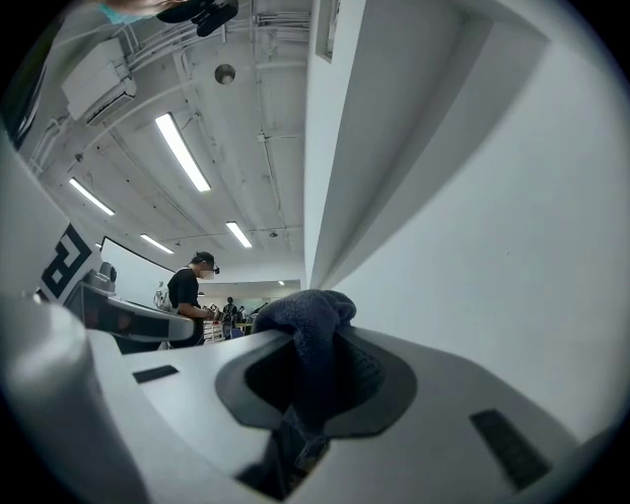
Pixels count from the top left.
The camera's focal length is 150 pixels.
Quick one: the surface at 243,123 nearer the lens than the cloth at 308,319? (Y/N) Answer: N
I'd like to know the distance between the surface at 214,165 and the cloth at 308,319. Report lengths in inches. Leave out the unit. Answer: 111.5
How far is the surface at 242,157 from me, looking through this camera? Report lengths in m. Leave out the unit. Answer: 1.937
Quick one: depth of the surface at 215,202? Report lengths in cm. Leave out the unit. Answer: 278.6
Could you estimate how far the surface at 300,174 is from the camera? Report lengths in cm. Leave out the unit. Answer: 222.7
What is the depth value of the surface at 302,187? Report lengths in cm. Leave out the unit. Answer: 248.7
